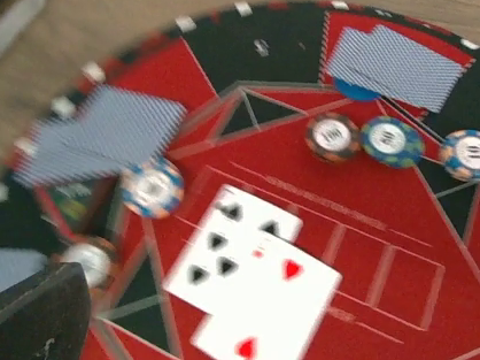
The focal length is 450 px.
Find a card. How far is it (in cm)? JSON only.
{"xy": [260, 339], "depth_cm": 28.1}
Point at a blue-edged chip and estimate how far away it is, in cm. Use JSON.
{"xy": [393, 142], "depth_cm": 34.6}
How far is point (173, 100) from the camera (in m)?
0.38
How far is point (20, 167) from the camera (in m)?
0.35
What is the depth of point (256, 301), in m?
0.29
